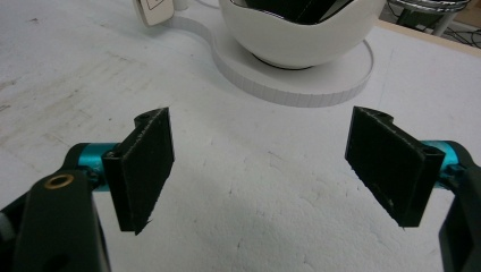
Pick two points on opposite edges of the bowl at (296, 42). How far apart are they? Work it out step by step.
Real span ~ 10.6 cm
Edge pixels: (231, 34), (366, 34)
Span in pixels = 366 - 231 = 135 px
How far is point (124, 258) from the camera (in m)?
0.129
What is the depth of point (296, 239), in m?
0.141
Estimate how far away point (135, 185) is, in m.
0.076
